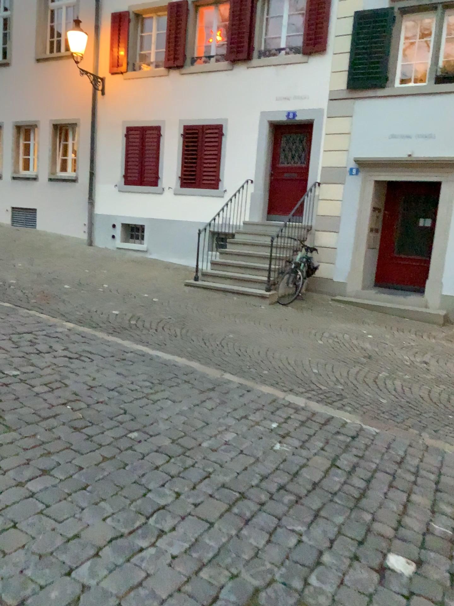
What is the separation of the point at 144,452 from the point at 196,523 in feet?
2.37

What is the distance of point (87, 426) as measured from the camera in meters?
3.12

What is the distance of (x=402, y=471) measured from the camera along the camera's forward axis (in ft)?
10.7

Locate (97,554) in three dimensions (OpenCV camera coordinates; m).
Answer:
(-0.51, 1.01, 1.97)

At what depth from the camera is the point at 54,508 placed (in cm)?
223

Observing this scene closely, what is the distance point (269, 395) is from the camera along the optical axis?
14.3ft

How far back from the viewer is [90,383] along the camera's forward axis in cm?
389

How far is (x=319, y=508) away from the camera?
8.49ft

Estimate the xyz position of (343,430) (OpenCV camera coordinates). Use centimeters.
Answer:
(89, 102, 382)

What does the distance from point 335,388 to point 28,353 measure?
285 cm

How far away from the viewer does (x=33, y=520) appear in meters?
2.12

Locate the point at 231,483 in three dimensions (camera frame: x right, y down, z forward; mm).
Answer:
(30, 1010, 2717)

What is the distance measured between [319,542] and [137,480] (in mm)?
947

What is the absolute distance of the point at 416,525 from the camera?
8.51 ft

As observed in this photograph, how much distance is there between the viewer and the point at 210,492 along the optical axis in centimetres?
258

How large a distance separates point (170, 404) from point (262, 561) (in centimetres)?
178

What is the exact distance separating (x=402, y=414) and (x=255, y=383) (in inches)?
52.1
